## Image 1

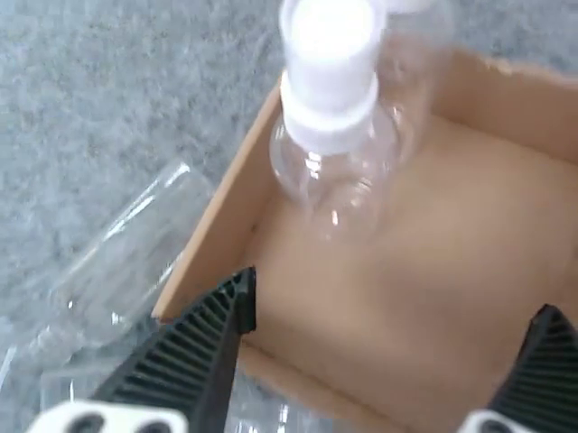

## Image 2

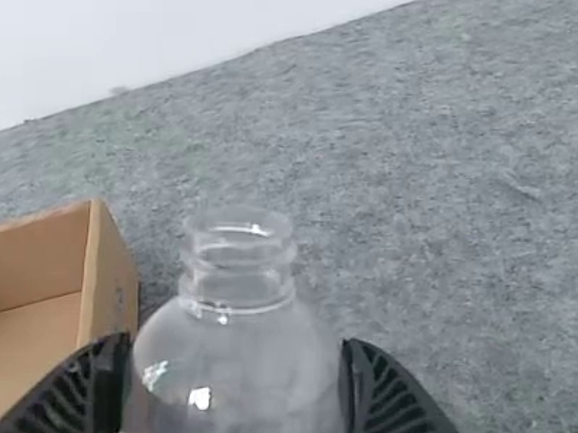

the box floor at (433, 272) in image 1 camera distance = 8 in
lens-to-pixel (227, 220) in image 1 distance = 7 in
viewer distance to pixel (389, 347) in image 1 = 8 in
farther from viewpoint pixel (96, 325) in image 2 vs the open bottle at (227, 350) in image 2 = pixel (96, 325) in image 2
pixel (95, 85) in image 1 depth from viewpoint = 10 in
